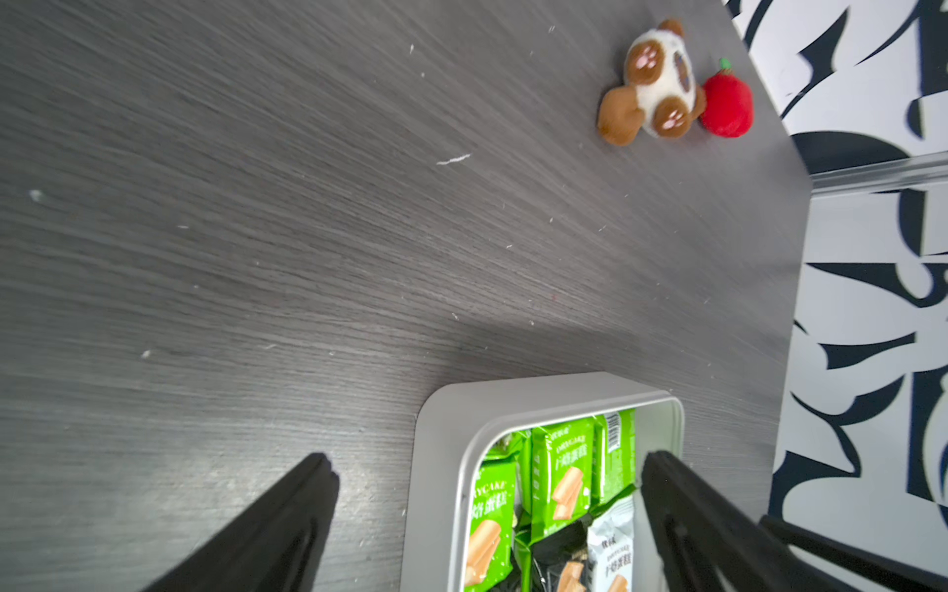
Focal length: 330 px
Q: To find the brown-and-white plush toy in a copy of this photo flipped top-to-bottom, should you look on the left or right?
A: right
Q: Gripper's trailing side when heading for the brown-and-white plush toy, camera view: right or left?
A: left
